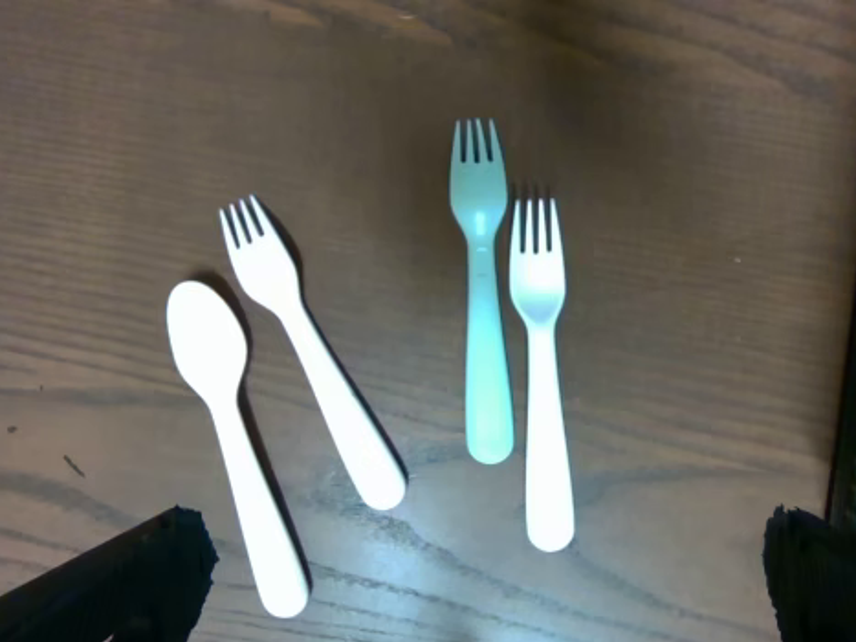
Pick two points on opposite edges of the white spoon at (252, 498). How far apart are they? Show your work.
Real size ~ 16.1 cm
Edges: (191, 282), (286, 617)
Size in pixels = sqrt((286 - 191)**2 + (617 - 282)**2) = 348 px
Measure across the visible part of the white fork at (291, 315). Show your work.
Real size ~ 15.8 cm
Edges: (229, 206), (396, 501)
Size in pixels = sqrt((396 - 229)**2 + (501 - 206)**2) = 339 px
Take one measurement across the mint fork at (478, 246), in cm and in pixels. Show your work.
Real size ~ 16.0 cm
Edges: (476, 119), (484, 462)
Size in pixels = sqrt((484 - 476)**2 + (462 - 119)**2) = 343 px
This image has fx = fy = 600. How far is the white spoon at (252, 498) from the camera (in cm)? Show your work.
Distance from the camera = focal length * real size / size in pixels = 600 * 16.1 / 348 = 27.8 cm
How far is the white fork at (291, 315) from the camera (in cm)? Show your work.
Distance from the camera = focal length * real size / size in pixels = 600 * 15.8 / 339 = 28.0 cm
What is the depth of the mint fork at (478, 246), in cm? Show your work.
Distance from the camera = focal length * real size / size in pixels = 600 * 16.0 / 343 = 28.0 cm
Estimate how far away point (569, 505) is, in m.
0.28
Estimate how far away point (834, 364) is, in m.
0.28
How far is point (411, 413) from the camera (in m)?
0.28
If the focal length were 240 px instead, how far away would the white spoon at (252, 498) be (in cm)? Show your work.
Distance from the camera = focal length * real size / size in pixels = 240 * 16.1 / 348 = 11.1 cm
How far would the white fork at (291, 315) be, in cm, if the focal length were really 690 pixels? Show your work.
Distance from the camera = focal length * real size / size in pixels = 690 * 15.8 / 339 = 32.2 cm
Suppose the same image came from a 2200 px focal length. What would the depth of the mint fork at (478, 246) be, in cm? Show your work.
Distance from the camera = focal length * real size / size in pixels = 2200 * 16.0 / 343 = 102.6 cm
